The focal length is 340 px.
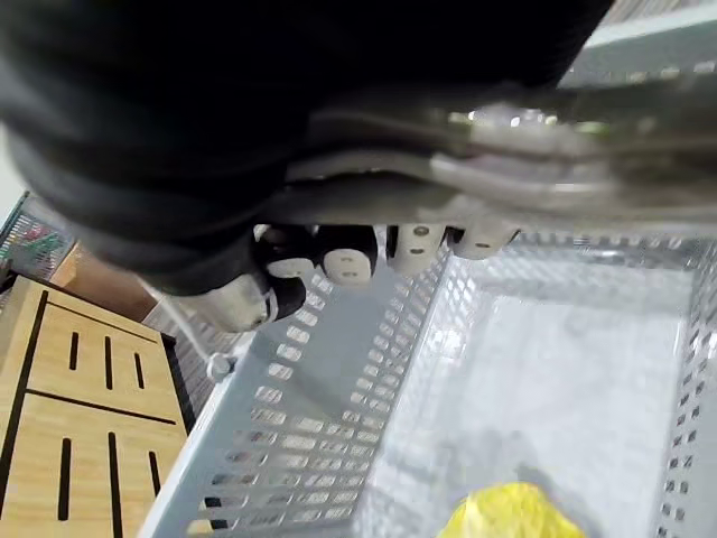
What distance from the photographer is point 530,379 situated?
28.7 centimetres

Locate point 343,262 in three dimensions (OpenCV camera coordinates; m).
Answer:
(-0.002, -0.006, 0.106)

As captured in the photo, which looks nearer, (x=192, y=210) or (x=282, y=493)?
(x=192, y=210)

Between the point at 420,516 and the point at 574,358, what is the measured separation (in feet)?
0.594

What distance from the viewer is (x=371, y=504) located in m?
0.307

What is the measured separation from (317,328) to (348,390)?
62 millimetres

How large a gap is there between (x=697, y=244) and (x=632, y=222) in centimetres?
28.5

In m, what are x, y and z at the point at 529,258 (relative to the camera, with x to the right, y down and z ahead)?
(0.177, -0.024, 0.338)

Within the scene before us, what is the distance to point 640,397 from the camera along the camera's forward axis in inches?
9.75

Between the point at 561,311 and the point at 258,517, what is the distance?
0.281m

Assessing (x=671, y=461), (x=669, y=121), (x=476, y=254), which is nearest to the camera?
(x=669, y=121)

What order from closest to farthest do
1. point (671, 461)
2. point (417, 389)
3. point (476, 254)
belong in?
point (476, 254)
point (671, 461)
point (417, 389)

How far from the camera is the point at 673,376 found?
0.246 meters

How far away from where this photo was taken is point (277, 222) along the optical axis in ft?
0.273

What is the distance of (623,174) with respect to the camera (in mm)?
48

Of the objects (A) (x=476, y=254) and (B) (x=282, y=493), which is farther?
(B) (x=282, y=493)

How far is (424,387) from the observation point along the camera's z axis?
1.069 ft

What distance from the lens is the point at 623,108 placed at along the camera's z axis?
45mm

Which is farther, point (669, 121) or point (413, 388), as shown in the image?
point (413, 388)

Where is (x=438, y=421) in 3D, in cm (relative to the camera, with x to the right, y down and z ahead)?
(7.8, 12.5, 30.4)

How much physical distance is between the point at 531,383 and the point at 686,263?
15.5 centimetres

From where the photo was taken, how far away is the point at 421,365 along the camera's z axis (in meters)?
0.336

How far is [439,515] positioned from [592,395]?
0.153m
